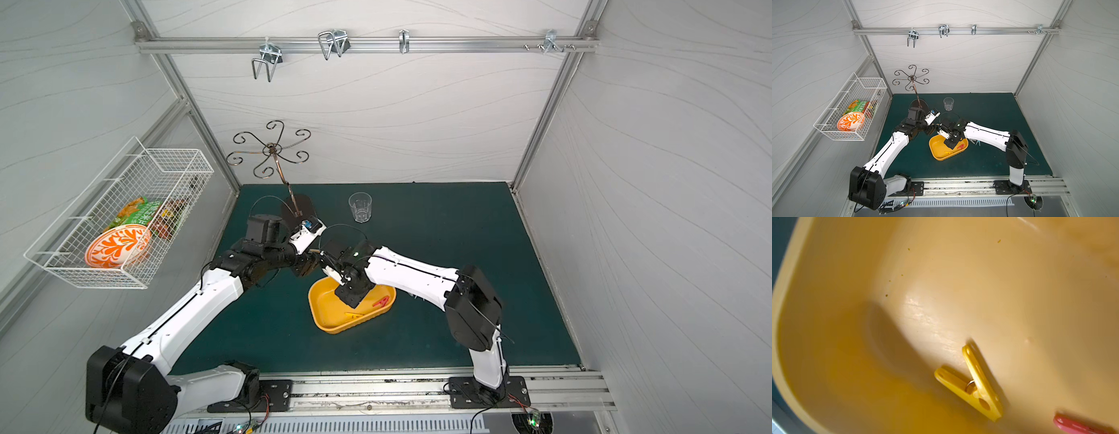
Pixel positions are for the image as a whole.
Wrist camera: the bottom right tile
In camera coordinates, the yellow clothespin seen at (975,383) has a depth of 178 mm.
The image puts pixel (1031,345) at a depth of 172 mm.
The distance between the lens and pixel (983,252) is 169 mm.
Seen from the camera, pixel (1064,425) lies at a depth of 170 mm.
As for pixel (865,428) and pixel (858,349), the farther away is pixel (858,349).
